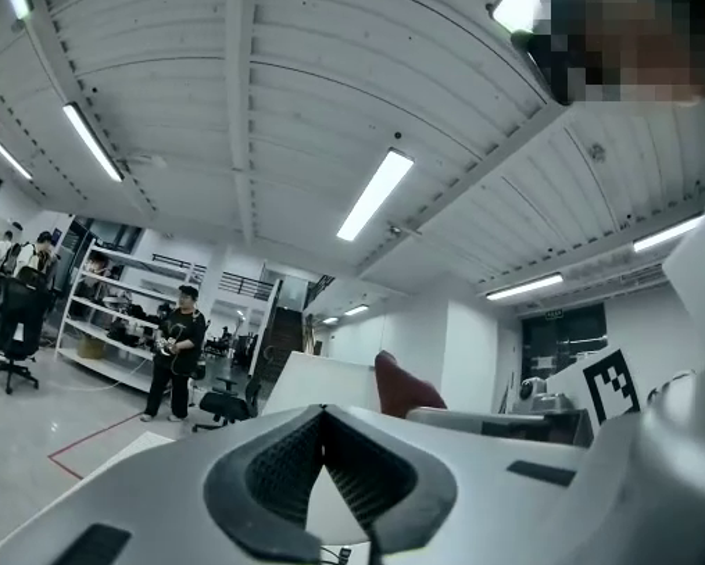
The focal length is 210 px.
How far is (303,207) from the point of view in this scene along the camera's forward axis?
2577 millimetres

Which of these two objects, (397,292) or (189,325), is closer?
(189,325)

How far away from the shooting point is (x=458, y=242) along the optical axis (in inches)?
107.31

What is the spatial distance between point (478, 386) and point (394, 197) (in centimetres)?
314.6

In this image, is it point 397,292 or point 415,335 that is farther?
point 397,292

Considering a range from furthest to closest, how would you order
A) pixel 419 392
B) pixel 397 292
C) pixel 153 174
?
pixel 397 292 → pixel 153 174 → pixel 419 392

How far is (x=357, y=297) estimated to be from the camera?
16.273 ft

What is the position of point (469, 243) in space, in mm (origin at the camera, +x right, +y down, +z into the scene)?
(1567, -534, 2696)

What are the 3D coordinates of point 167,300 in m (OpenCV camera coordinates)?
(-2.498, 0.189, 2.183)

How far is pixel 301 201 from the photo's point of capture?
8.127ft

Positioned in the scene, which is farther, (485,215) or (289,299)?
(289,299)

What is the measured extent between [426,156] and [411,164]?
501mm

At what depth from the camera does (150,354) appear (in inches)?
71.52

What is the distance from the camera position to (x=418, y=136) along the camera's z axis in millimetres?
1570

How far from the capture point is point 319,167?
1989 millimetres

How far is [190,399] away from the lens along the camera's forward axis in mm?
2032

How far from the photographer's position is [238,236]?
313.6cm

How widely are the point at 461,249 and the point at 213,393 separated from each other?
353.9 centimetres

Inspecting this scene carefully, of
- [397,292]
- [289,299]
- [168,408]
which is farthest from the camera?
[289,299]

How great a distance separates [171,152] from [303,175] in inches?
62.56

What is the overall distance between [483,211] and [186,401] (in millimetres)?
4001

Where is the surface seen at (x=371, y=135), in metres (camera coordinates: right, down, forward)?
(0.189, -1.241, 1.623)

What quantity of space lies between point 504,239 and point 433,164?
144.6 centimetres
